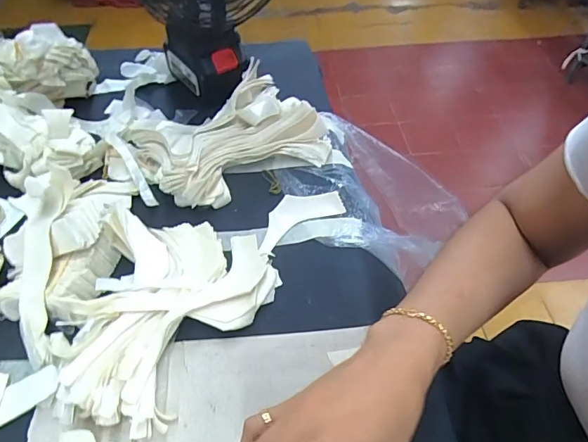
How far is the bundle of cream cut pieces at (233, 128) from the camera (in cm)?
48.3
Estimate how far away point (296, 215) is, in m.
0.43
